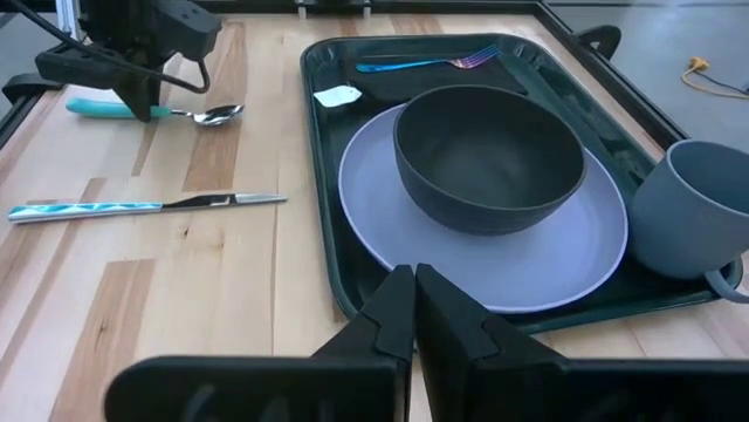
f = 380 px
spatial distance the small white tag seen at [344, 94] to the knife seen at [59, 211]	0.298 m
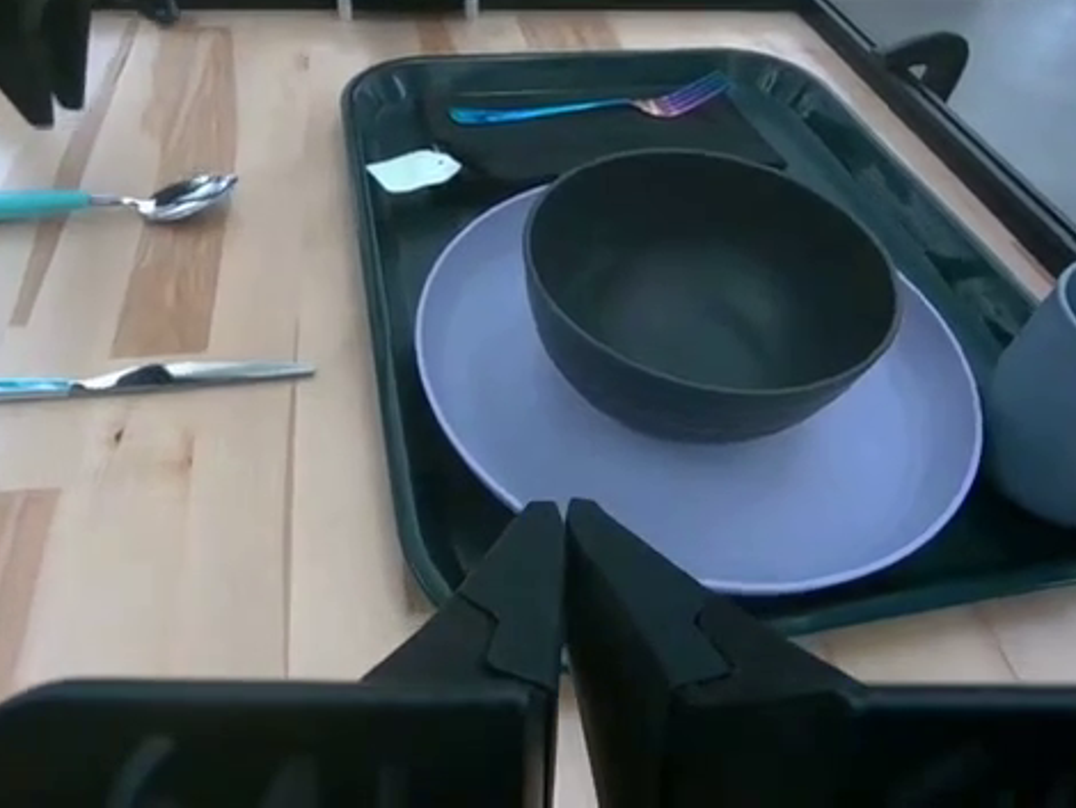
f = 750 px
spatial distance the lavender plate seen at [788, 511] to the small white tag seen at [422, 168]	0.282 m
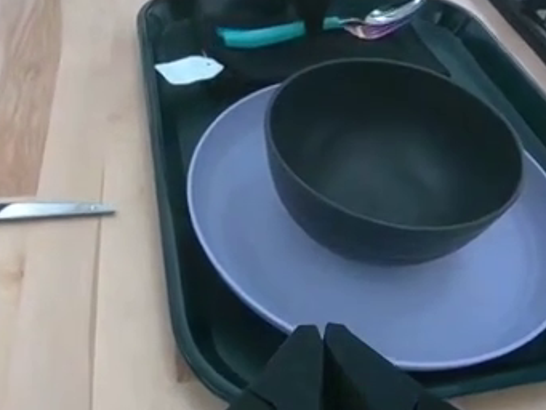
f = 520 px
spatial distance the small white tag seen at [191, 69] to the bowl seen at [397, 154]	0.190 m
